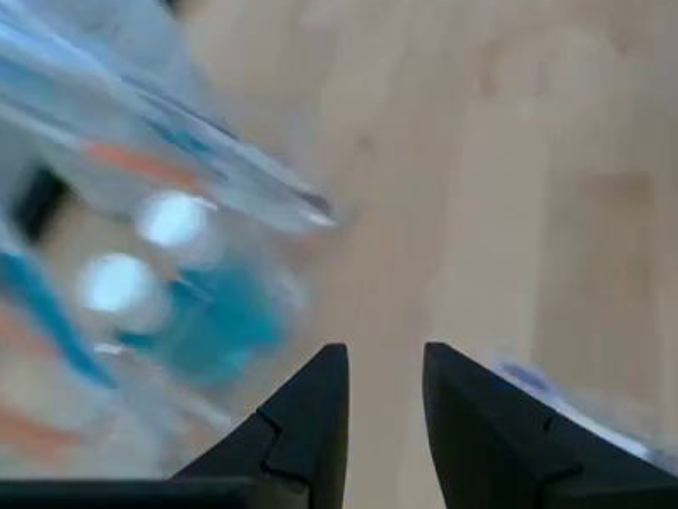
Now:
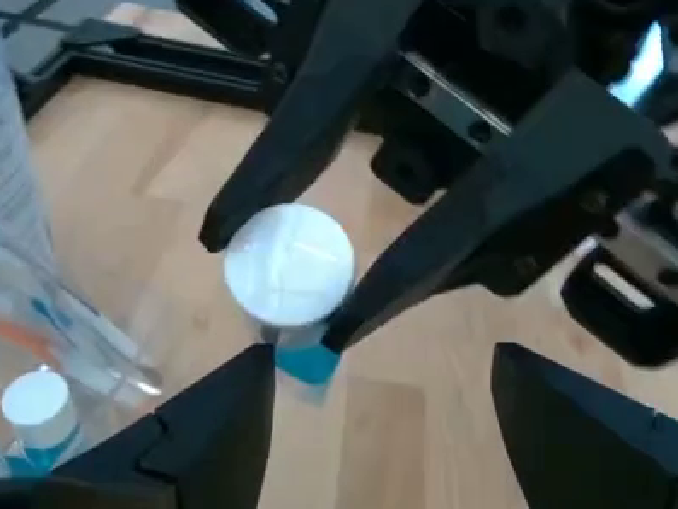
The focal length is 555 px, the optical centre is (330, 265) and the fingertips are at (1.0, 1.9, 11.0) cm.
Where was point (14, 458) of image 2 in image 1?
[173, 282]
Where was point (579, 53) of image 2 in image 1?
out of view
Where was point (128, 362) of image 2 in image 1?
[287, 189]
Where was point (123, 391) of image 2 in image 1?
[293, 223]
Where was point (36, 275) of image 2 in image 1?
[145, 95]
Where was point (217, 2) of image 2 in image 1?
out of view
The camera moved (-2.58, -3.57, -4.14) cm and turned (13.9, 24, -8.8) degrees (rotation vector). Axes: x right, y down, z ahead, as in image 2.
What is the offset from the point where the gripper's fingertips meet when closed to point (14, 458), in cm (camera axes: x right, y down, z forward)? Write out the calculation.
Same point in image 1: (173, 282)
Lens distortion: small
With the camera's turn undone = (173, 282) rotated by (-13.9, -24, 8.8) degrees = (-159, 391)
Parallax in x = -159 - 14 = -173 px
Pixels from centre = -159 - 330 = -489 px
Depth = (focal length × move right - pixels from centre × move ahead) / parallax = (555 × (-2.58) - (-489) × (-4.14)) / (-173) = (-1431.9 - 2024.46) / (-173) = -3456.36 / (-173) = 20.0 cm
Right of the camera ≈ -11.6 cm
Down from the camera ≈ 7.0 cm
Offset = (right, down, depth) - fingertips = (-11.6, 7.0, 20.0) - (1.0, 1.9, 11.0) = (-12.6, 5.1, 9.0) cm
If I closed now, would that point be between the fingertips? no
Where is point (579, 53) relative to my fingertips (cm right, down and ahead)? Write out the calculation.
Same point in image 1: out of view, so can't triangulate
Estimated depth ≈ 13.5 cm
Right of the camera = (x - centre x) × depth / focal length = (579 - 330) × 13.5 / 555 = 6.1 cm
Down from the camera = (y - centre y) × depth / focal length = (53 - 265) × 13.5 / 555 = -5.2 cm
Offset = (right, down, depth) - fingertips = (6.1, -5.2, 13.5) - (1.0, 1.9, 11.0) = (5.1, -7.1, 2.5) cm
If I closed now, would that point be between the fingertips? no
